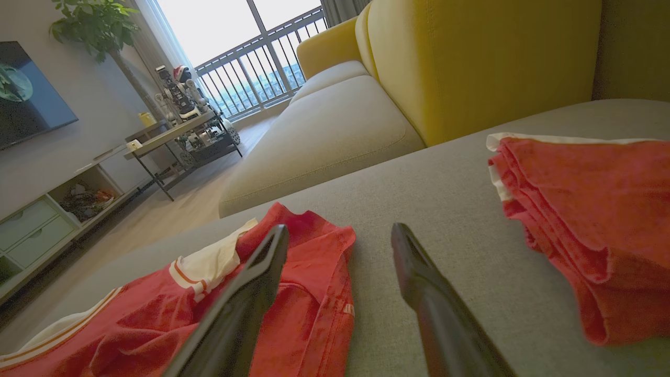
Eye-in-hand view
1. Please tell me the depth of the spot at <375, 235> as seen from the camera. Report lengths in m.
approx. 0.260 m
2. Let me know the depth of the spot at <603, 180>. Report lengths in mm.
approx. 166 mm
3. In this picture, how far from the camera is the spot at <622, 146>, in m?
approx. 0.189 m
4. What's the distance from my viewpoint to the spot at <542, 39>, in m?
approx. 0.370 m
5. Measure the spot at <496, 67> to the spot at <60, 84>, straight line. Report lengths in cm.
approx. 308.6 cm
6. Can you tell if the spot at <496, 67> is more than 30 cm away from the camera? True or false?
true
